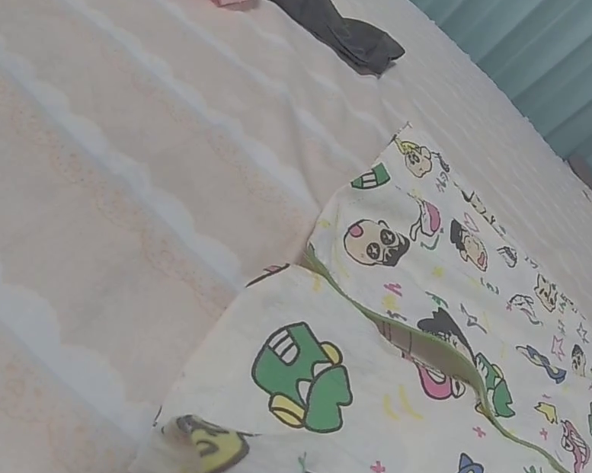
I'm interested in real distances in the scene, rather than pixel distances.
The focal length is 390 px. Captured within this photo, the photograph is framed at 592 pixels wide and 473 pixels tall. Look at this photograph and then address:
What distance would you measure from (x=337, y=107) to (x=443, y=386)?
0.776 feet

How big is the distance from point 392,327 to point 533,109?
160.4 centimetres

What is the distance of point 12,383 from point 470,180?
447 mm

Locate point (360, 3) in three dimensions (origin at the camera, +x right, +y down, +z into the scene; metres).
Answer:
(0.112, -0.412, 0.644)

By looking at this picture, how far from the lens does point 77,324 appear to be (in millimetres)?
122

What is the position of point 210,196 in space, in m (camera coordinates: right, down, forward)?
(-0.042, -0.020, 0.192)

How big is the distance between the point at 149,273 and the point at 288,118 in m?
0.165

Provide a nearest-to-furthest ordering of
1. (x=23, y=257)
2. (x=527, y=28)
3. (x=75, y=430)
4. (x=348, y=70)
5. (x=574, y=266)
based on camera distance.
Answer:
(x=75, y=430) < (x=23, y=257) < (x=348, y=70) < (x=574, y=266) < (x=527, y=28)

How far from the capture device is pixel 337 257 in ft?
0.680

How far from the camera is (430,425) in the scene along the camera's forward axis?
0.175 meters

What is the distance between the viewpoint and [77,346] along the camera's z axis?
0.118 metres

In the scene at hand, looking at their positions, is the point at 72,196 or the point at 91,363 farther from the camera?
the point at 72,196

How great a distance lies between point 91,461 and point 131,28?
0.254 meters

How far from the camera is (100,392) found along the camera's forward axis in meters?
0.114

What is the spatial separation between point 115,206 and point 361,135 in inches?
8.62

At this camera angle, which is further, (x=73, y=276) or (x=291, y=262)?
(x=291, y=262)

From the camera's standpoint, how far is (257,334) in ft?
0.508

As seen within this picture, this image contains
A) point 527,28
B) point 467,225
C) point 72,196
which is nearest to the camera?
point 72,196

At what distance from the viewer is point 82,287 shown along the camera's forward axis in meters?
0.131

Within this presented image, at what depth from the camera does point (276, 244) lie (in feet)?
0.651

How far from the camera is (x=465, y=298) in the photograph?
0.265 m

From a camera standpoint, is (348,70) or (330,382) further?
(348,70)

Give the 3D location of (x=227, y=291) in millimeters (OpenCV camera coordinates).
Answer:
(-29, 23, 166)
